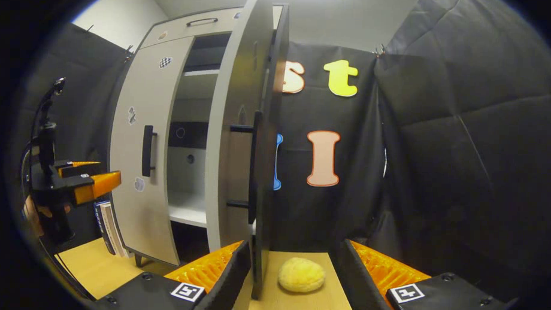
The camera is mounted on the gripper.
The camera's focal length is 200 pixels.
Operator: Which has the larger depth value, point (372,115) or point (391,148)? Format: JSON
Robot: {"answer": "point (372,115)"}
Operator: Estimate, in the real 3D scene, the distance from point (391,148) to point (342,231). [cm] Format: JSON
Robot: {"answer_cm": 16.6}
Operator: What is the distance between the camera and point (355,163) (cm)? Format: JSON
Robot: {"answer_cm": 26.9}
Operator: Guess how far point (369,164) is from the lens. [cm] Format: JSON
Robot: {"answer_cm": 26.0}
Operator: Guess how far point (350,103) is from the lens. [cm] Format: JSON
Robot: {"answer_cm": 27.0}
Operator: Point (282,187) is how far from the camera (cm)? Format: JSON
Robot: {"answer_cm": 27.3}
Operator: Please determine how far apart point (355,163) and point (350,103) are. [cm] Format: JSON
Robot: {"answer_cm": 10.6}
